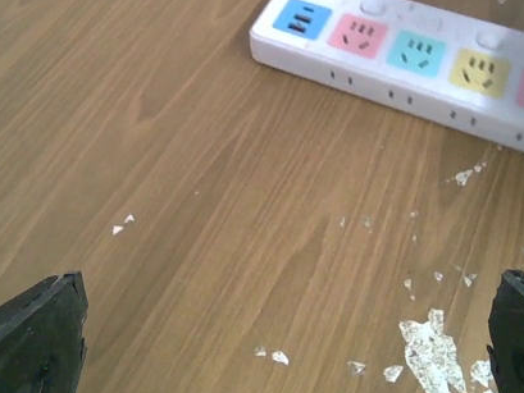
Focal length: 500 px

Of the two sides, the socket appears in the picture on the right.
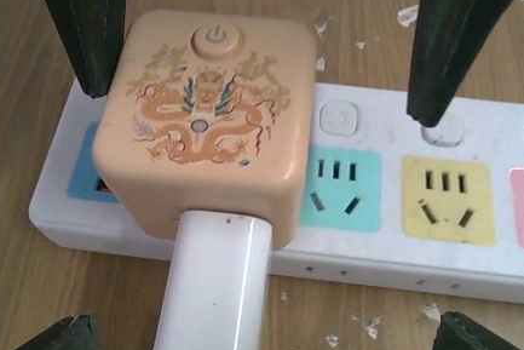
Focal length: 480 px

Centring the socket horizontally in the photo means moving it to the left.
